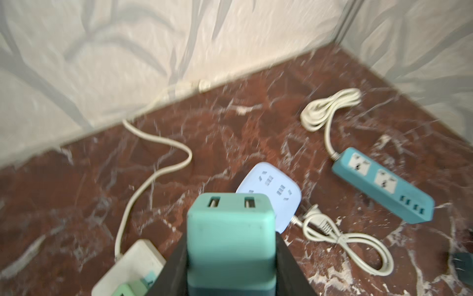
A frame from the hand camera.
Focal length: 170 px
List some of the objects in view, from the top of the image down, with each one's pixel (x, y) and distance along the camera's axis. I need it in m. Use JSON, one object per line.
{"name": "white square power strip", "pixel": [284, 195], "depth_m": 0.285}
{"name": "blue power strip", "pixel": [410, 203], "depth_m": 0.287}
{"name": "white square power strip", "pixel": [142, 260], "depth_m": 0.234}

